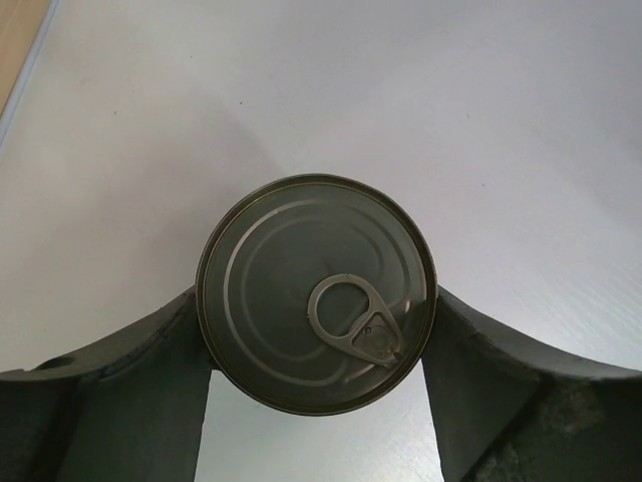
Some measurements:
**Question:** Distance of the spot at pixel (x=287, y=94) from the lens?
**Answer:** about 0.260 metres

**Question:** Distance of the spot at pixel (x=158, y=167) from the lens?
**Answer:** about 0.246 metres

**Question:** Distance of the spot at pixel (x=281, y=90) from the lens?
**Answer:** about 0.261 metres

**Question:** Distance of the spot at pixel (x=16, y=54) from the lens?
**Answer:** about 0.251 metres

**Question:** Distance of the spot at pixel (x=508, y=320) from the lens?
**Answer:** about 0.222 metres

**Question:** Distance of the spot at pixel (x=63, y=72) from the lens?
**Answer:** about 0.264 metres

